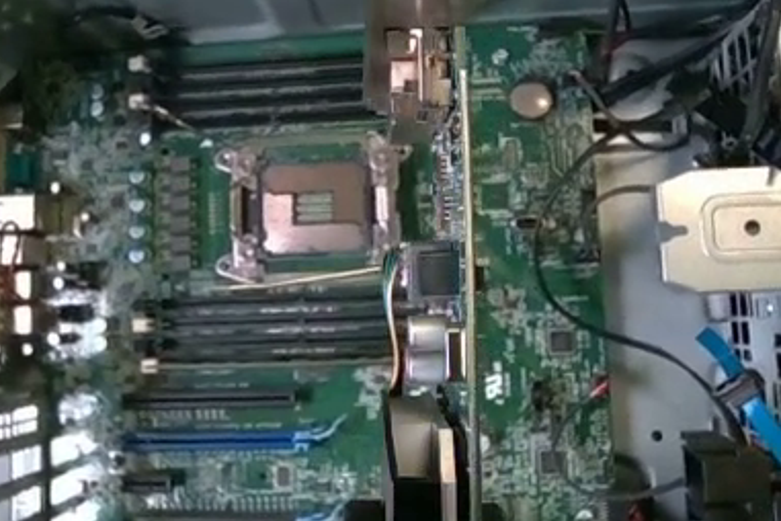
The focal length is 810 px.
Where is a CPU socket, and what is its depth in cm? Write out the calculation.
Pixel: (314, 206)
Edge pixels: (230, 212), (394, 202)
Apparent size = √((394 − 230)² + (212 − 202)²) = 164 px
Physical size ≈ 8.5 cm
Depth = focal length × physical size / apparent size = 810 × 8.5 / 164 = 42.0 cm
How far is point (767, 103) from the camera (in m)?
0.323
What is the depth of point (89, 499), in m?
0.413
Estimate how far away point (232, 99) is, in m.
0.426
